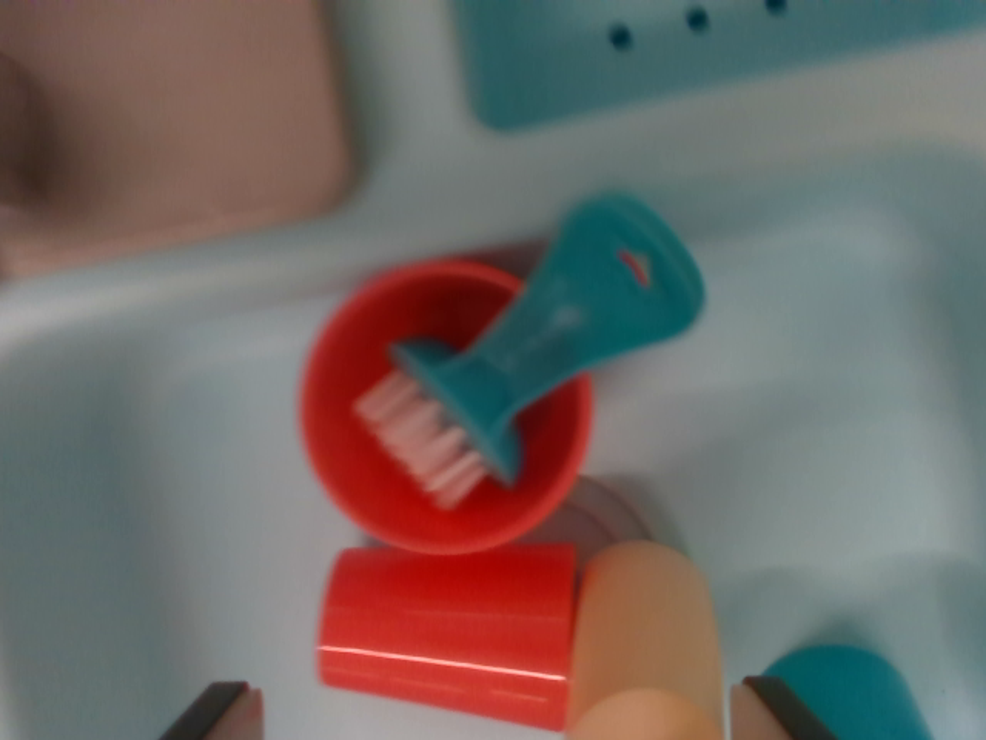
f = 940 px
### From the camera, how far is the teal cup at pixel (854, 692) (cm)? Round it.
21

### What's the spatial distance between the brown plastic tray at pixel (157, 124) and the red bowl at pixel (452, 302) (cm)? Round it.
8

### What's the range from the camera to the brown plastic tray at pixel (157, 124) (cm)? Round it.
15

